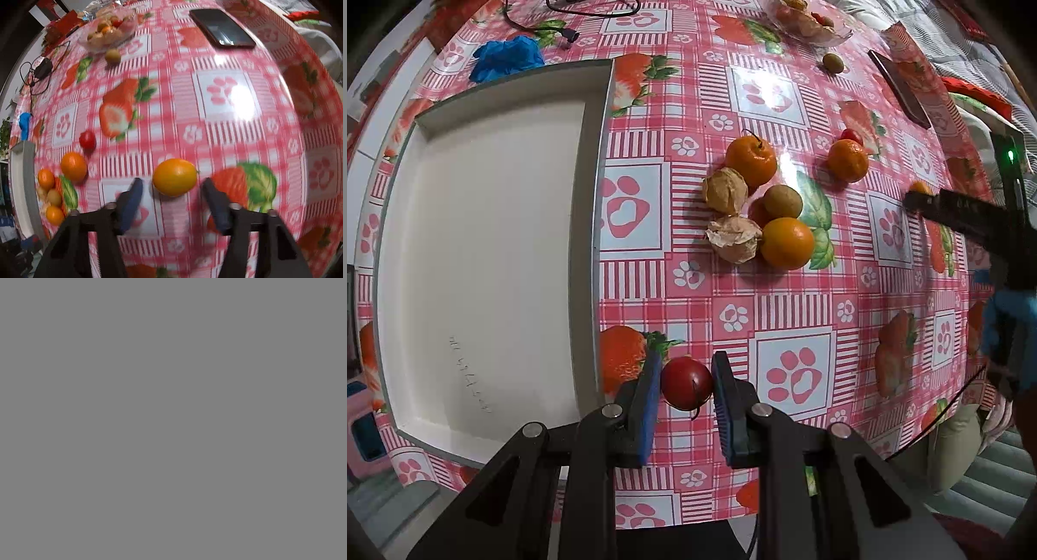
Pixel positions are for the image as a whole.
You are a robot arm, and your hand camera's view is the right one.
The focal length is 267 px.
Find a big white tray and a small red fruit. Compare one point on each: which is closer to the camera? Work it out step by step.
Big white tray: at (476, 259), depth ~ 14.5 cm
Small red fruit: at (686, 383), depth ~ 10.3 cm
Compare the depths: 10.3 < 14.5
Answer: small red fruit
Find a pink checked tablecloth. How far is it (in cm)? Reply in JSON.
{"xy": [778, 301], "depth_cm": 17.8}
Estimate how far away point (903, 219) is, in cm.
20.3
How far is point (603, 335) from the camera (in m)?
0.161
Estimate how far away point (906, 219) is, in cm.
20.5
